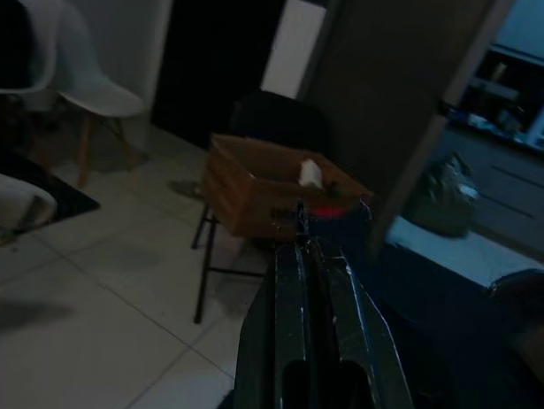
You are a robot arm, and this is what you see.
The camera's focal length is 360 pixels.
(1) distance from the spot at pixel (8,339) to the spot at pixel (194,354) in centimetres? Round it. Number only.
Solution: 47
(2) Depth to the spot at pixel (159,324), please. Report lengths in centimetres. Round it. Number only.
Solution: 112
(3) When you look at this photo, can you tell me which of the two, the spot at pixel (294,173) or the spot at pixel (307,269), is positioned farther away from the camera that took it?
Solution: spot at pixel (294,173)
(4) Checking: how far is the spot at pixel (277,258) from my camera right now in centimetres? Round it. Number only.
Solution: 9
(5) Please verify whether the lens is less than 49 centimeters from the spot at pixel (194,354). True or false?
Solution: False.
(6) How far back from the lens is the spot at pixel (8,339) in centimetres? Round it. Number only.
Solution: 91
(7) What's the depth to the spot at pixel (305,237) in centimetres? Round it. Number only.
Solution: 10
